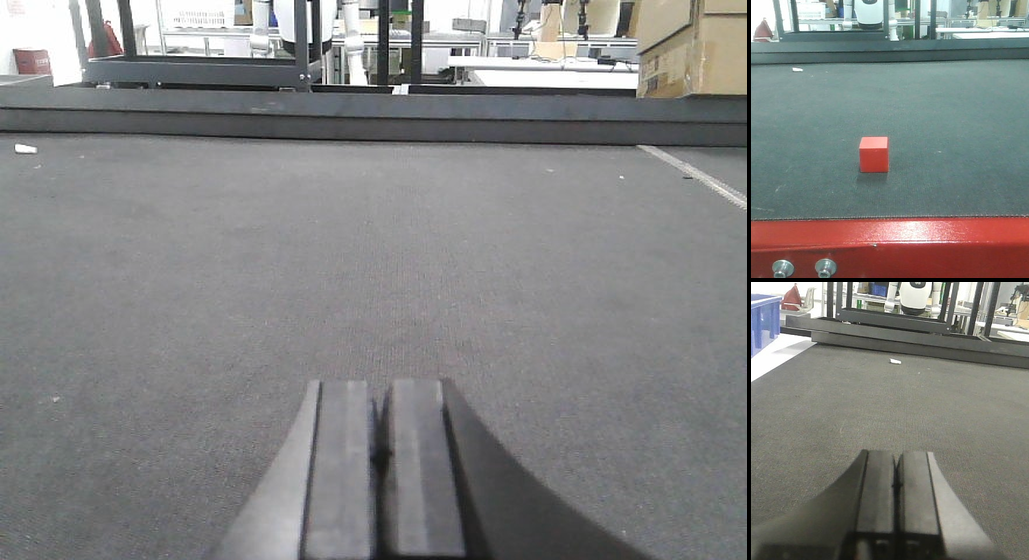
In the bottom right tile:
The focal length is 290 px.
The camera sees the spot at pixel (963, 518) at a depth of 8 cm.
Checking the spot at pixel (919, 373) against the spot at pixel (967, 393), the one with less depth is the spot at pixel (967, 393).
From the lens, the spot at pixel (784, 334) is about 124 cm away.
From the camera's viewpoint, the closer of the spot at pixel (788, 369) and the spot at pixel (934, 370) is the spot at pixel (788, 369).
